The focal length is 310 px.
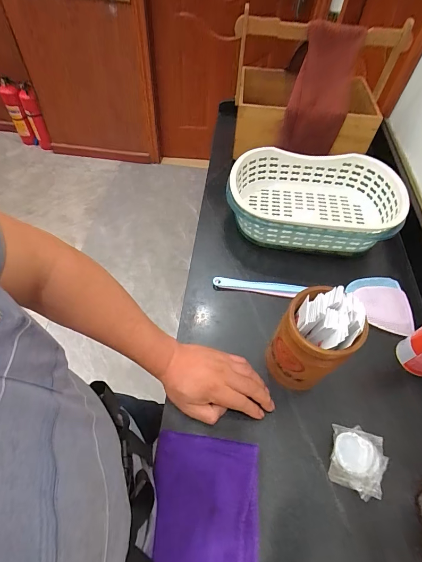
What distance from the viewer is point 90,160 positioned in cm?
216.9

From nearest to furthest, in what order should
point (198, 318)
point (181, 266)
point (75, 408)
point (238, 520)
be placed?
point (75, 408), point (238, 520), point (198, 318), point (181, 266)

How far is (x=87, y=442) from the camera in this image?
27.4 cm

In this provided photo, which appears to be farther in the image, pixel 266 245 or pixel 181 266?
pixel 181 266

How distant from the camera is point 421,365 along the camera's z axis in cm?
49.8

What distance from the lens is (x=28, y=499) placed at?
8.24 inches

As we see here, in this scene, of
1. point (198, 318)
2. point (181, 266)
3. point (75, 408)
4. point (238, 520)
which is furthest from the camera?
point (181, 266)

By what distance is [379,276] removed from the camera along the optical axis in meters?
0.64

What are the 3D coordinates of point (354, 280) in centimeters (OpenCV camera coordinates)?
(29.1, -0.1, 62.5)

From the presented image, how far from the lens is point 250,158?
70.8 cm

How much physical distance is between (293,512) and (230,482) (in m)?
0.09

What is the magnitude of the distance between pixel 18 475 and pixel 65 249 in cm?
22.2

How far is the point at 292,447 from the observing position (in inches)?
17.66

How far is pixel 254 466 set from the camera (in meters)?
0.42

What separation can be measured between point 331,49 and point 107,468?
0.88m

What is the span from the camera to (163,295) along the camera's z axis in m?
1.65

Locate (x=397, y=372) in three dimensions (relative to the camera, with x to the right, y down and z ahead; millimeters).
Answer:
(321, 158, 530)

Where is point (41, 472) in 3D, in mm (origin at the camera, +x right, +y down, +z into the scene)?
(-124, 140, 225)

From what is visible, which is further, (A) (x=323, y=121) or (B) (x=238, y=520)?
(A) (x=323, y=121)

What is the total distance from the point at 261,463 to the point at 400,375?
0.28m

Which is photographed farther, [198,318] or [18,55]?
[18,55]

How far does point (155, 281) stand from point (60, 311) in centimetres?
129.7

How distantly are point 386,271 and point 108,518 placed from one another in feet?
2.28
